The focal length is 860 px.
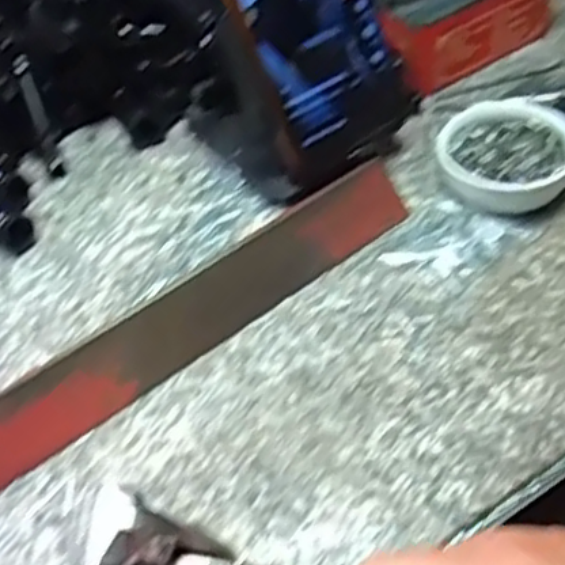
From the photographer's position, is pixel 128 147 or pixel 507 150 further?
pixel 128 147

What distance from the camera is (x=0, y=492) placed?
38.0cm

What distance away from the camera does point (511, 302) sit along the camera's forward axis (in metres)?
0.43

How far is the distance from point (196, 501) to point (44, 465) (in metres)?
0.07

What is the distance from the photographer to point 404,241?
1.511 ft

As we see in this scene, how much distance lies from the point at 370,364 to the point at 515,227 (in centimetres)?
11.9

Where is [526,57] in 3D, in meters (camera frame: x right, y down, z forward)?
(0.159, -0.146, 0.568)

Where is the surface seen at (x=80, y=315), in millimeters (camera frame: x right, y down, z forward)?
(-104, 17, 449)

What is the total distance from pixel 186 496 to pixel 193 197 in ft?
0.64

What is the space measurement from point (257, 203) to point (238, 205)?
1.1cm

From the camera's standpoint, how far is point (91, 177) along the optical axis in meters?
0.53

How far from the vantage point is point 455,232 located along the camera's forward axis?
460mm

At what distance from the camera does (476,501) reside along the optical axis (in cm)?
35.0

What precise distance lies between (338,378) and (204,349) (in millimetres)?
69

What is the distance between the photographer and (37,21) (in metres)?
0.55

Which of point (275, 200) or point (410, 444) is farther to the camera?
point (275, 200)

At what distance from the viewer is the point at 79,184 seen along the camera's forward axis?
0.52 metres

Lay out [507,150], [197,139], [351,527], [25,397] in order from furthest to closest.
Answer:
1. [197,139]
2. [507,150]
3. [25,397]
4. [351,527]

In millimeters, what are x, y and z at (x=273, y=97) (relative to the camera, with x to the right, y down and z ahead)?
(-4, -96, 455)

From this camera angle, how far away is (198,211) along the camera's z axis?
0.49 metres

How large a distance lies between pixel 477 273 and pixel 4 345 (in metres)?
0.24

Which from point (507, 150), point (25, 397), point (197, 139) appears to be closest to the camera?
point (25, 397)

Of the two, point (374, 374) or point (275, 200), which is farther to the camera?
point (275, 200)
